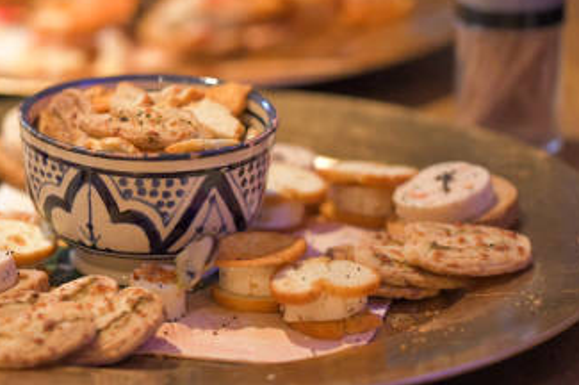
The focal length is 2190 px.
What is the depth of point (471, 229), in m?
0.967
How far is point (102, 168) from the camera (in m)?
0.927
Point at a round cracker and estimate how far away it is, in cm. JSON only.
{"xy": [25, 332], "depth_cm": 87.5}
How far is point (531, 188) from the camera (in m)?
1.031
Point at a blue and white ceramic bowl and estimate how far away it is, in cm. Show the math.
Location: (145, 182)
Edges: (27, 184), (264, 180)
Apparent span = √((264 − 27)² + (184 − 180)²) = 237 px
Actual span ≈ 10.1 cm
Depth = focal length × actual span ÷ apparent span = 2190 × 10.1 ÷ 237 = 93.3 cm
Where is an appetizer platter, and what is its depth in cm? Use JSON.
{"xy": [180, 248], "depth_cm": 94.6}
